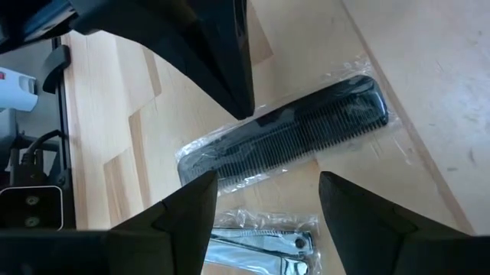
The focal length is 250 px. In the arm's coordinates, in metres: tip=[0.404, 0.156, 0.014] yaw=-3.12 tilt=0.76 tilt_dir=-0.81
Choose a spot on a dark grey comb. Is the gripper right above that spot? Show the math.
Dark grey comb: pixel (342, 111)
Where the gripper would land: (287, 180)
Gap right in the image ≈ 0.029 m
Gap up in the image ≈ 0.032 m
Image right, in the arm's axes = (cos(yaw), sin(yaw)) = (cos(-3.12), sin(-3.12)) = (-1.000, -0.022)
Image up, in the arm's axes = (-sin(yaw), cos(yaw)) = (0.022, -1.000)
Move = gap right × image right + gap up × image up = 0.029 × (-1.000, -0.022) + 0.032 × (0.022, -1.000) = (-0.028, -0.033) m
Target = tip + move = (0.404, 0.156) + (-0.028, -0.033) = (0.376, 0.123) m
Length of the move = √((-0.028)² + (-0.033)²) = 0.043 m
Lined up (within 0.02 m)? 0.043 ≥ 0.02, so no
